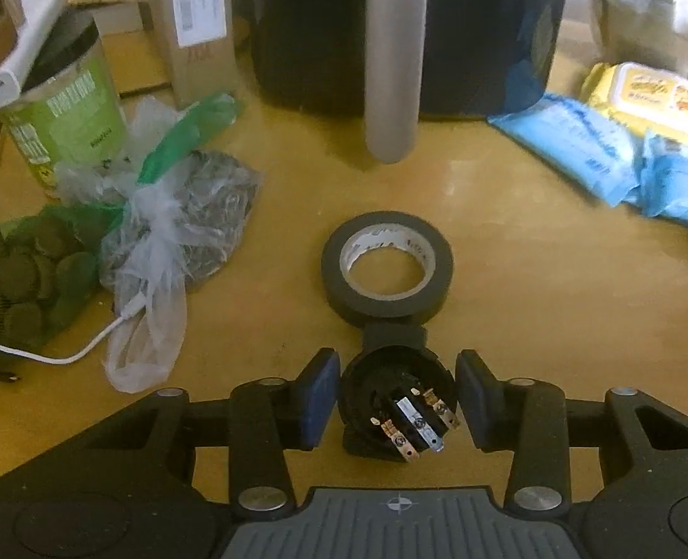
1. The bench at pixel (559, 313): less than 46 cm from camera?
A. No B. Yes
B. Yes
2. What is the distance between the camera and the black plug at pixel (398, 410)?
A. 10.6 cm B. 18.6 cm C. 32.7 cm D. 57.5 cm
B. 18.6 cm
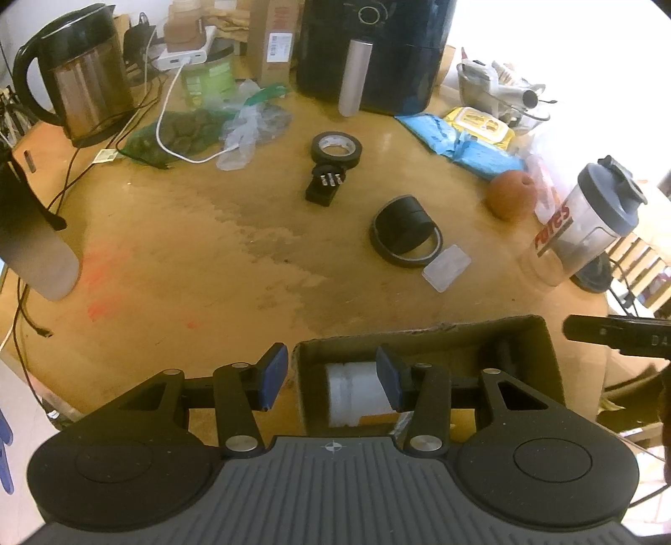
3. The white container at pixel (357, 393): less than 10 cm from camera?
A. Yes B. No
B. No
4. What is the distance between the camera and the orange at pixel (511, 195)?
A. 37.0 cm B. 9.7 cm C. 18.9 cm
A. 37.0 cm
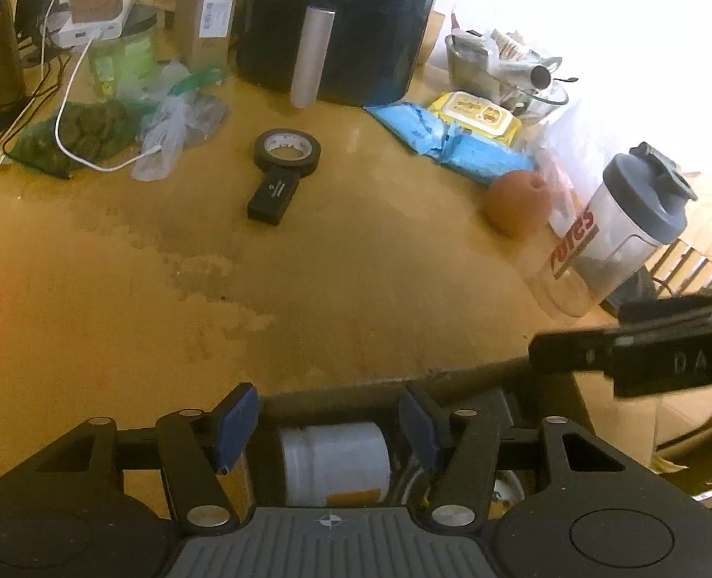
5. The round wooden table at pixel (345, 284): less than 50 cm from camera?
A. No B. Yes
B. Yes
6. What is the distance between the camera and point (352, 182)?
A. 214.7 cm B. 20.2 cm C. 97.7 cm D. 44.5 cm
D. 44.5 cm
